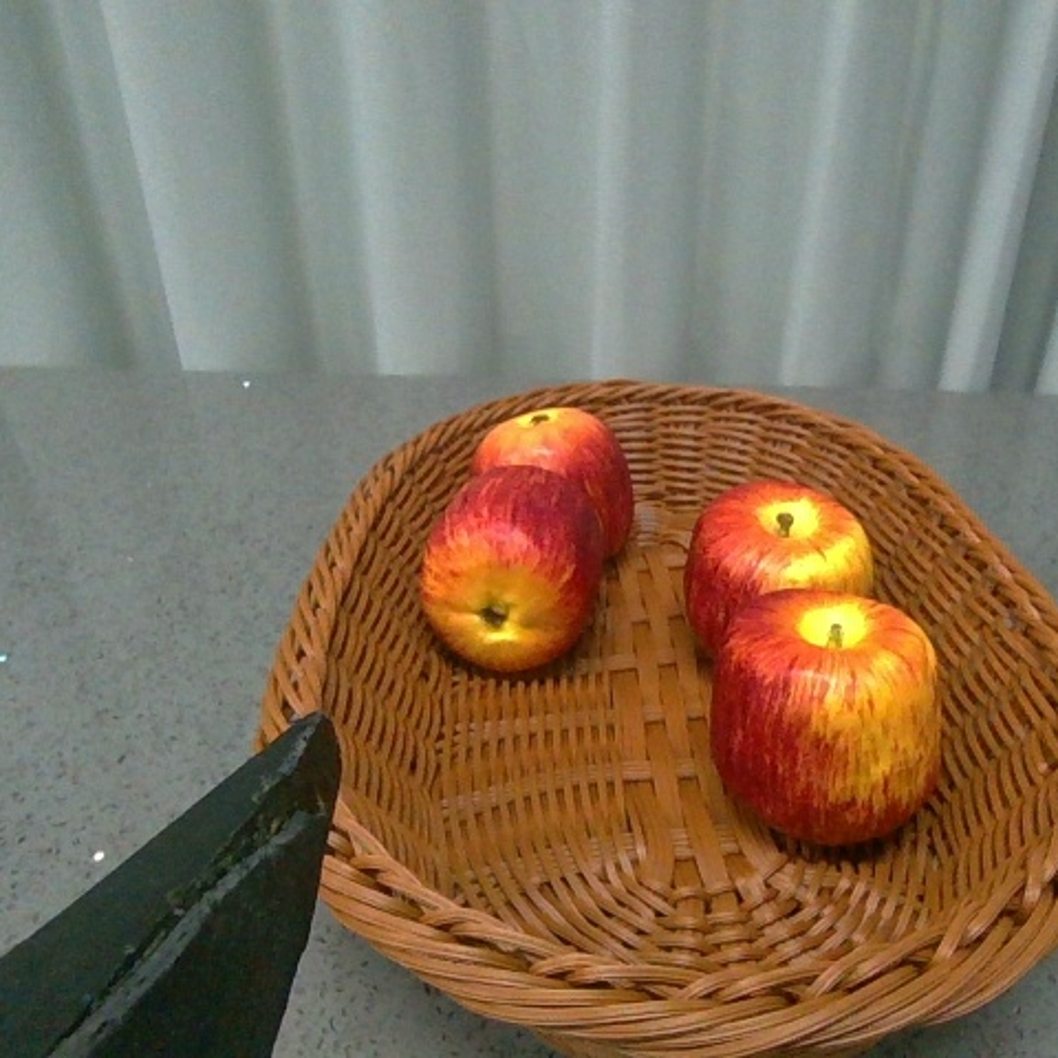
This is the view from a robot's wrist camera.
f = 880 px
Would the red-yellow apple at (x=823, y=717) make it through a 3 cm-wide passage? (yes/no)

No

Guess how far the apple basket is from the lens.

~26.0 cm

